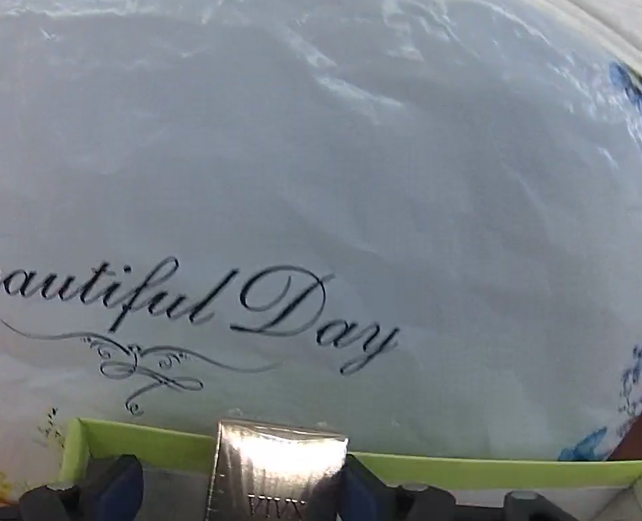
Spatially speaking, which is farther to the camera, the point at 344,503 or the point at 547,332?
the point at 547,332

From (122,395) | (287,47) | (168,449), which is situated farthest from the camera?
(122,395)

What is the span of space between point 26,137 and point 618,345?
229 millimetres

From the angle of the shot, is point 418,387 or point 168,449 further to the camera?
point 418,387

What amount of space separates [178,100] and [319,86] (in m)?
0.04

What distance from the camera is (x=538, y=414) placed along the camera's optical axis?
0.20 m

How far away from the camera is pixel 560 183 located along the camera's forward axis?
149mm

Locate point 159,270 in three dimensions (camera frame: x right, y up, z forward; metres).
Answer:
(-0.048, -0.002, 0.145)

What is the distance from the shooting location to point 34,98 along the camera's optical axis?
0.383 ft

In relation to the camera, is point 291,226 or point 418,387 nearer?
point 291,226

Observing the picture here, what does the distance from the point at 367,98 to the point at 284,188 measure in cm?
3.5

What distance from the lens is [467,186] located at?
14.6 cm

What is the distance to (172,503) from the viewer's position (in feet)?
0.51

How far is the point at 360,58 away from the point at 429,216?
5.1 cm

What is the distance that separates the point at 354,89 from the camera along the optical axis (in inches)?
5.12

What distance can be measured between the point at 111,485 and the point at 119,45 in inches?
4.40

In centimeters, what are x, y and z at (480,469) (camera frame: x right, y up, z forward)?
(6.6, -7.9, 17.9)

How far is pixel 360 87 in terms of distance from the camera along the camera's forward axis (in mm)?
130

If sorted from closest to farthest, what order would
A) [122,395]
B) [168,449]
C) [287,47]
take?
[287,47]
[168,449]
[122,395]

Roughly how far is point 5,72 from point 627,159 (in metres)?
0.19

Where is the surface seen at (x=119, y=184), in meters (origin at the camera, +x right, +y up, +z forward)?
(-0.056, 0.023, 0.132)

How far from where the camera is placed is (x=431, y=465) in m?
0.17

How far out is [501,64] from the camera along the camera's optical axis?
0.13 metres
